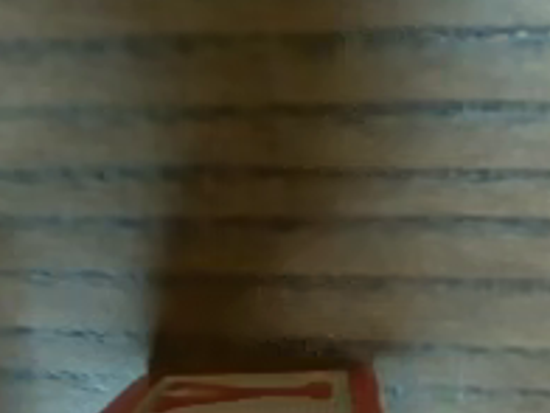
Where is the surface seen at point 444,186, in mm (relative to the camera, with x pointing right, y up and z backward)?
(20, 2, -109)

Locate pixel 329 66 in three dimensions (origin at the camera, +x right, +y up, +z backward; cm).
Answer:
(0.6, 1.6, -10.5)

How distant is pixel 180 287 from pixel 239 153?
19 millimetres

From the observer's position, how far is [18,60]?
10.6cm

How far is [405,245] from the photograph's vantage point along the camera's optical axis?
111 mm

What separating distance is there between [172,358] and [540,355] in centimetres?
4.7

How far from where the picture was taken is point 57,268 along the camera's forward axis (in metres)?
0.113

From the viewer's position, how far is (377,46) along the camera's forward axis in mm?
104

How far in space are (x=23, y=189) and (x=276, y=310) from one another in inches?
1.35

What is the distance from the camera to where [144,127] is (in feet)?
0.353

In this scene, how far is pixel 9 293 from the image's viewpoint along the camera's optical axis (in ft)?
0.376

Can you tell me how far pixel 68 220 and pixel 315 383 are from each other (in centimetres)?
3.6

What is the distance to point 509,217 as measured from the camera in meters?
0.110

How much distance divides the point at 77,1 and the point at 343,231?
0.135ft

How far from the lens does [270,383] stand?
0.352ft

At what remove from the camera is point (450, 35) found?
0.103m

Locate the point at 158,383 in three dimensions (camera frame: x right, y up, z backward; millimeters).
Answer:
(-14, -22, -111)
